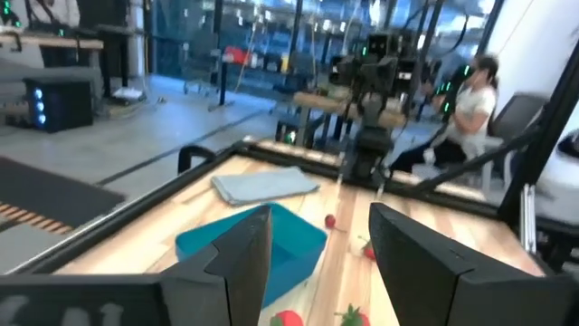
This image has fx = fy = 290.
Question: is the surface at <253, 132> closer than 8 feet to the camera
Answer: No

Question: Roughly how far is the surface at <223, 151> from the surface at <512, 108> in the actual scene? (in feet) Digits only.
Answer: 7.5

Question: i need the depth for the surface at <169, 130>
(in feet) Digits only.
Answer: 11.4

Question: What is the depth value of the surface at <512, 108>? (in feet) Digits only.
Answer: 7.0

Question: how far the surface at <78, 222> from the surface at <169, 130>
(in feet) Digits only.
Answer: 6.4

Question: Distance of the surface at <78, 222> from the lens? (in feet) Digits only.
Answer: 5.6

